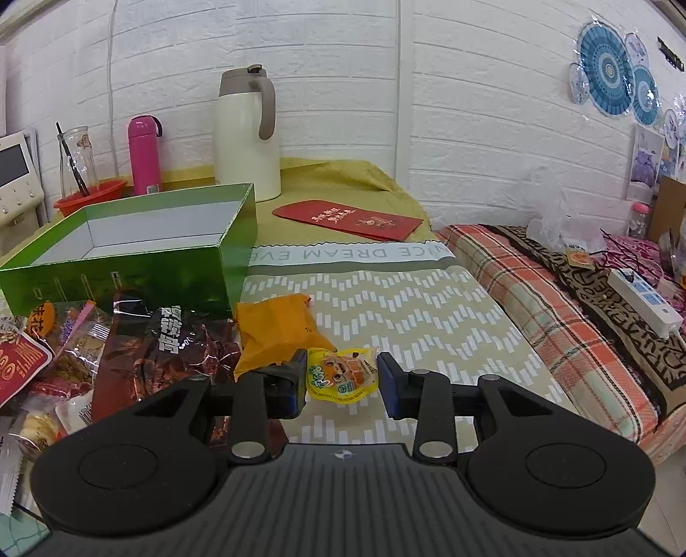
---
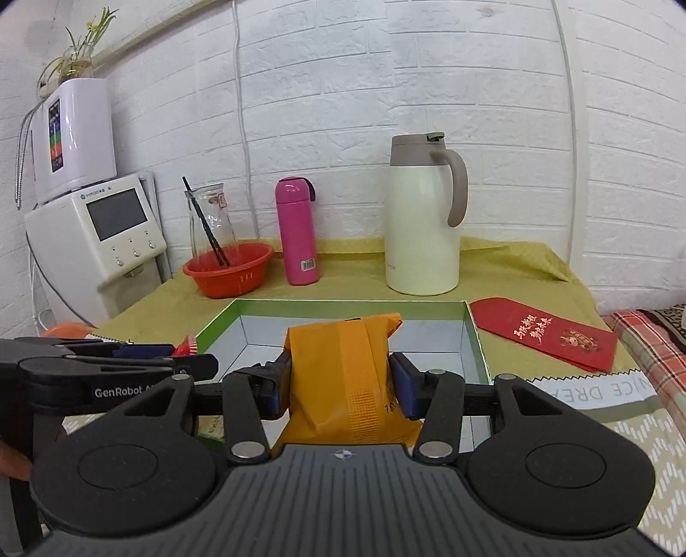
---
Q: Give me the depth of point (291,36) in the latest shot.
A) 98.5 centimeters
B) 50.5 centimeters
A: B)
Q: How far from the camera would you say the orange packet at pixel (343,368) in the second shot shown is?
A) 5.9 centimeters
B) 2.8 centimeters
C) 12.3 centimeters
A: C)
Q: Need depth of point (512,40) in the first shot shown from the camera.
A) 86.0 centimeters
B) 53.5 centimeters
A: B)
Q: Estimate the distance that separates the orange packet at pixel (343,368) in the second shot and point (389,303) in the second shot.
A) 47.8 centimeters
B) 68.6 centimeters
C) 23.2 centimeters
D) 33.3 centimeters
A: C)
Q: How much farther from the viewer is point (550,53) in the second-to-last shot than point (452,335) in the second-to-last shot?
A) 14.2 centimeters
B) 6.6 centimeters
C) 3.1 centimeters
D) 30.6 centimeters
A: D)
